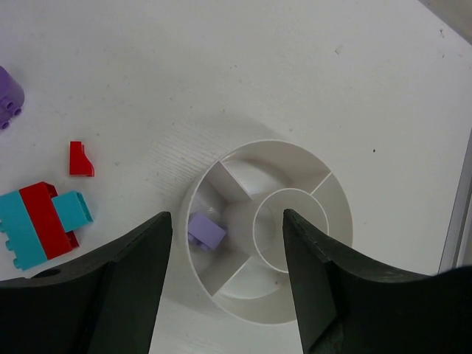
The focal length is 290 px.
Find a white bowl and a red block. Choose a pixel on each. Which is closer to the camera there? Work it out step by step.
White bowl: pixel (266, 177), depth ≈ 32.4 cm
Red block: pixel (57, 243), depth ≈ 24.0 cm
Comparison: 24.0 < 32.4
Closer to the camera: red block
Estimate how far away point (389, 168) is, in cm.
40.2
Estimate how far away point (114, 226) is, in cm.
28.4
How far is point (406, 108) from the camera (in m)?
0.427
